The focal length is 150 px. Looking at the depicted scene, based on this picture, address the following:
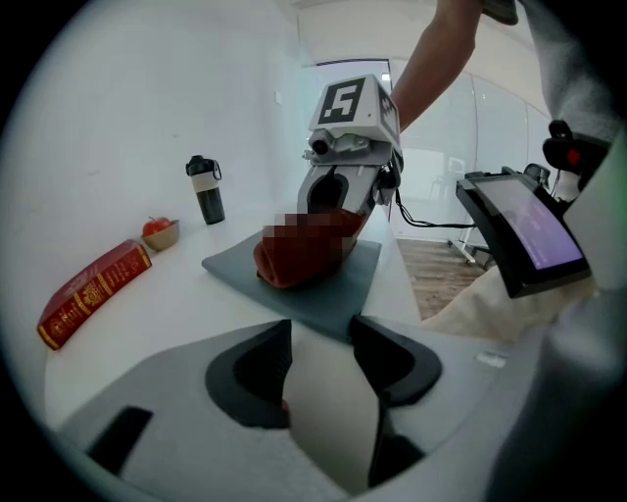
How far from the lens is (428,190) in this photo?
70.68 inches

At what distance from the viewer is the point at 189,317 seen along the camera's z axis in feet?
0.402

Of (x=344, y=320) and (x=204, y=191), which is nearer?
(x=344, y=320)

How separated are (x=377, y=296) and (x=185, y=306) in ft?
0.714

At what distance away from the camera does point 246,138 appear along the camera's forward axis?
0.593 m

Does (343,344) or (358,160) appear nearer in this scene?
(343,344)

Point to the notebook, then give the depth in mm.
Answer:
[338, 289], 145 mm

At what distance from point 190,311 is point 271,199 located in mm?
850

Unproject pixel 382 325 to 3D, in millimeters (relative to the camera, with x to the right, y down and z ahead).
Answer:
(45, 51, 89)

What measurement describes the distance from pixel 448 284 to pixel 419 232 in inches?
43.21

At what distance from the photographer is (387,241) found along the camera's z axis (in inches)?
9.64

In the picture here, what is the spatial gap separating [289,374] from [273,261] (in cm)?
8.1

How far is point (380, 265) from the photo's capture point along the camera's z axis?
18.7 cm

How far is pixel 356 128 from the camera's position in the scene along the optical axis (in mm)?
112

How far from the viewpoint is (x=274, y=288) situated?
0.149 m

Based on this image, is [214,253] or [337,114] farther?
[214,253]

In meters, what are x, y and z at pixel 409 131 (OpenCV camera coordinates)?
(1.326, -1.673, 1.552)

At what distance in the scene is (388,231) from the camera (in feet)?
0.932
